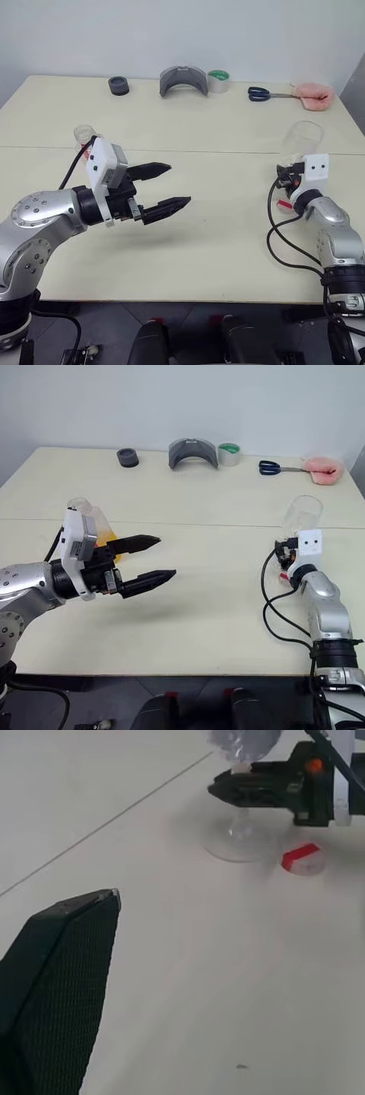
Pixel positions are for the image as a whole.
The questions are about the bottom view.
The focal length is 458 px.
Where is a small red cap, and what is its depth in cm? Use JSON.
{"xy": [303, 858], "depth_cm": 37.6}
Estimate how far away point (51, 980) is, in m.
0.067
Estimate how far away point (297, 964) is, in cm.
29.9
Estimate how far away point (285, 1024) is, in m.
0.263
